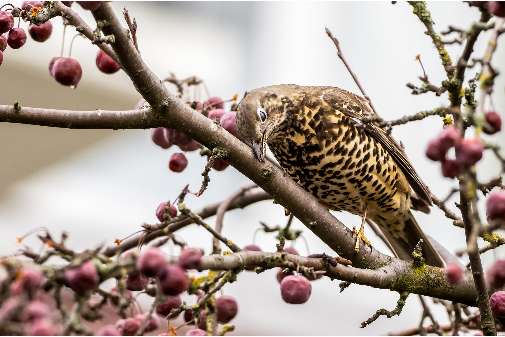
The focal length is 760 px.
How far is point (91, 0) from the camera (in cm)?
44.1
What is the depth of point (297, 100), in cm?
67.4
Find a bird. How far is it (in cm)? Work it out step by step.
Pixel: (340, 160)
Edge pixels: (254, 90), (444, 264)
Apparent size = √((444 − 254)² + (264 − 90)²) = 258 px
Real size ≈ 22.8 cm
Depth = focal length × real size / apparent size = 760 × 22.8 / 258 = 67.2 cm
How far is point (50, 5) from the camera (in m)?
0.50
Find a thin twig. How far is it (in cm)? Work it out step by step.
Pixel: (349, 69)
Edge pixels: (325, 28), (376, 114)
Apparent size = √((376 − 325)² + (114 − 28)²) = 100 px
Real size ≈ 7.9 cm
Depth = focal length × real size / apparent size = 760 × 7.9 / 100 = 60.0 cm
